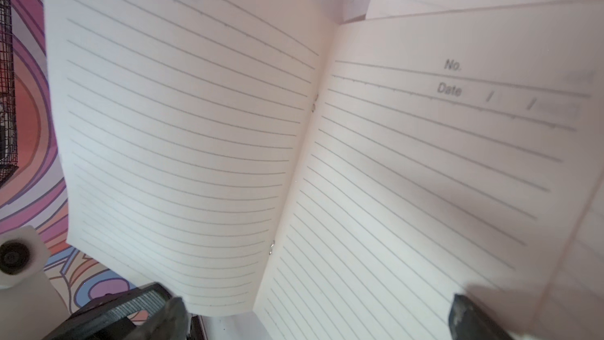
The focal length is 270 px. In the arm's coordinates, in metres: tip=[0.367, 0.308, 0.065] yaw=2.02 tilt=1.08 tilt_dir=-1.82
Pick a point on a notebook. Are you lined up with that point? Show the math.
Notebook: at (319, 173)
Spot straight below the gripper: (403, 290)
Gap right in the picture ≈ -0.058 m
Gap up in the picture ≈ 0.051 m
Picture right, in the arm's axes = (cos(yaw), sin(yaw)) = (cos(2.02), sin(2.02)) = (-0.434, 0.901)
Picture up, in the arm's axes = (-sin(yaw), cos(yaw)) = (-0.901, -0.434)
Move = gap right * picture right + gap up * picture up = -0.058 * (-0.434, 0.901) + 0.051 * (-0.901, -0.434) = (-0.021, -0.074) m
Target = tip + move = (0.367, 0.308) + (-0.021, -0.074) = (0.346, 0.234) m
Distance to move = sqrt((-0.021)^2 + (-0.074)^2) = 0.077 m
Lined up (within 0.02 m)? 0.077 >= 0.02, so no
